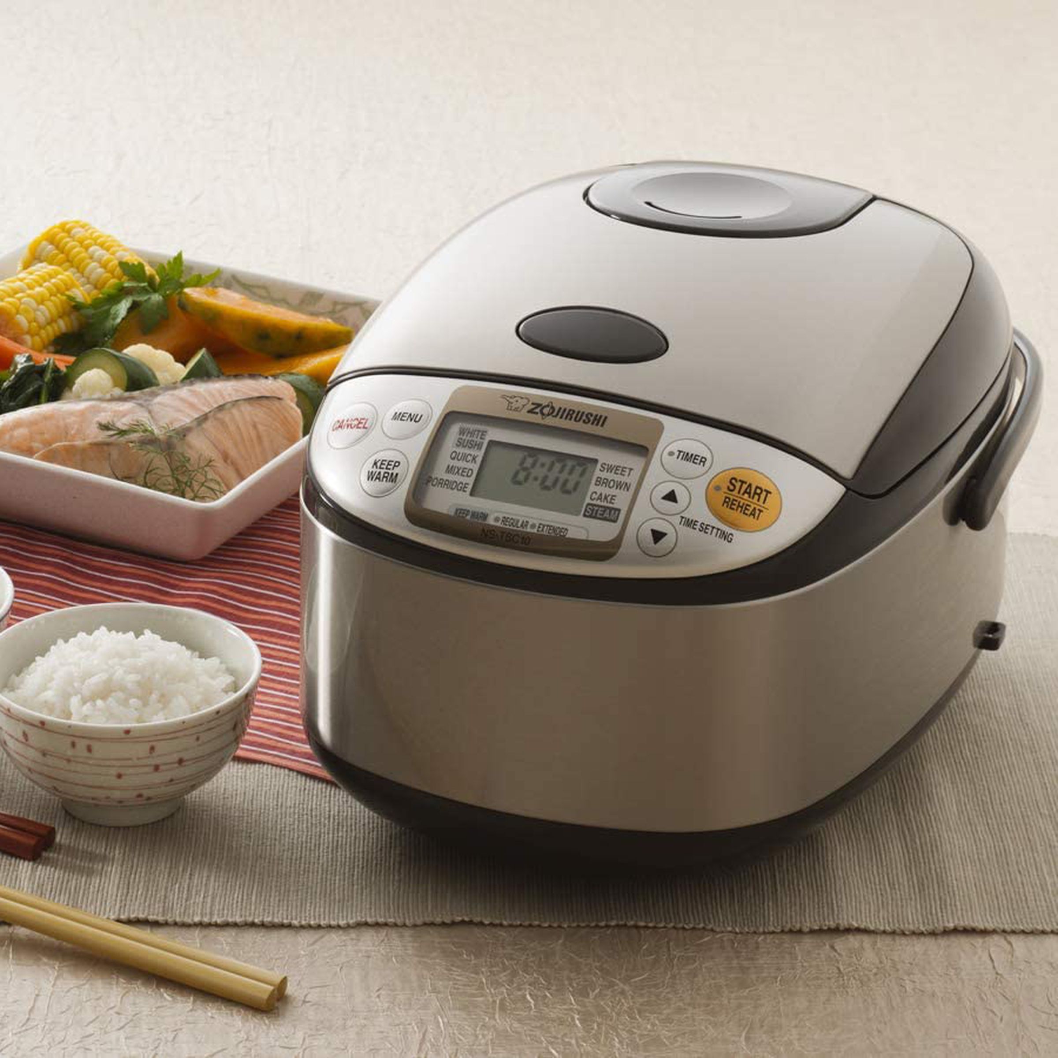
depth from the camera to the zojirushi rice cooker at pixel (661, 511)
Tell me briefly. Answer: About 36.8 inches from the camera.
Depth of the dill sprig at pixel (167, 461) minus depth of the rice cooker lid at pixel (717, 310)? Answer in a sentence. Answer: The dill sprig at pixel (167, 461) sits 11.1 inches further back.
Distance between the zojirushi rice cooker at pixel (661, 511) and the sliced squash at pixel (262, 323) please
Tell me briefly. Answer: Close to 22.5 inches.
